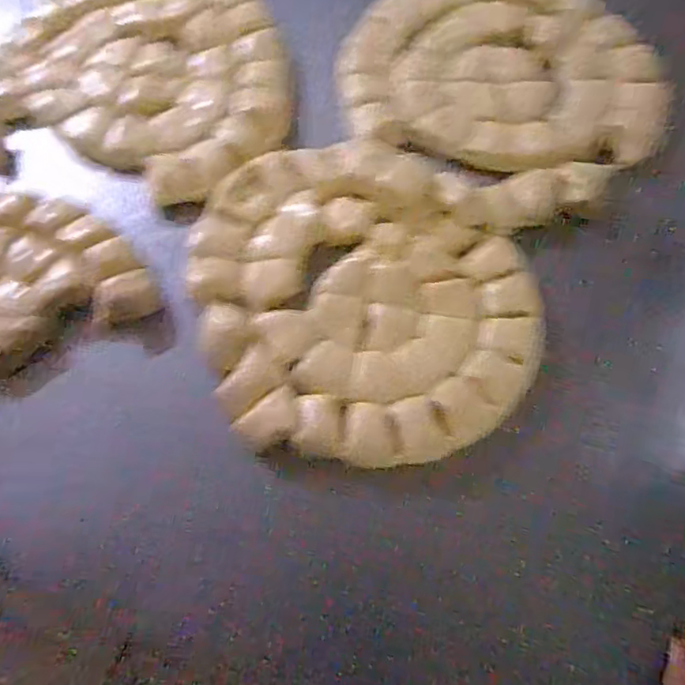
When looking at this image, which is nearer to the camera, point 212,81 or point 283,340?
point 283,340

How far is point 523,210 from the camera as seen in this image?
526mm

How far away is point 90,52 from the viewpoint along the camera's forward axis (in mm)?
599

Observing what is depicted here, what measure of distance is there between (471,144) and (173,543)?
0.442 meters

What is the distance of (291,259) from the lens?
20.08 inches

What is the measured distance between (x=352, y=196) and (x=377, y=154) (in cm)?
4.4

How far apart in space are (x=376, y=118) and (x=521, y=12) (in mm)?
187

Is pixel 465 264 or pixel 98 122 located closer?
pixel 465 264

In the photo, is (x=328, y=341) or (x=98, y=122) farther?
(x=98, y=122)

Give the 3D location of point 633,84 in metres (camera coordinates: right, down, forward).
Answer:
(0.287, -0.253, 0.600)

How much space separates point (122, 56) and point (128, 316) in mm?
288

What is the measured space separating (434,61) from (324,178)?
183 mm

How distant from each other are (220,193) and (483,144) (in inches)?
9.91

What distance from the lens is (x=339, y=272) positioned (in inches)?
19.36

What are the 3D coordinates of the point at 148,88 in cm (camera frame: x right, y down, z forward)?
(-18.9, -24.6, 58.3)

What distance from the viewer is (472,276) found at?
49.5 centimetres

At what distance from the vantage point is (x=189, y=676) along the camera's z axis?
38.0 cm

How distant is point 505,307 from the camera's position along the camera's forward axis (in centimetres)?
48.8

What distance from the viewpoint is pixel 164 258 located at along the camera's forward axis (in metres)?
0.507

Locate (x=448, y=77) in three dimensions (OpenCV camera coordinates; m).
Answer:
(0.103, -0.257, 0.592)

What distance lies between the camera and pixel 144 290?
0.494 metres
